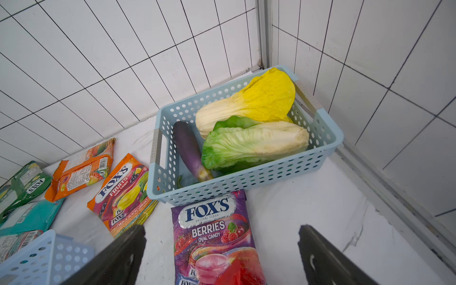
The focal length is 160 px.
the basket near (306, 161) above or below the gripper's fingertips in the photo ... above
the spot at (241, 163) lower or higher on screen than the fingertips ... higher
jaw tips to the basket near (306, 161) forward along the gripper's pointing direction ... 14.1 centimeters
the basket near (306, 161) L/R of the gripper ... right
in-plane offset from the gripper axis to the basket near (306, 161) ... 12.6 centimeters right and 4.3 centimeters down
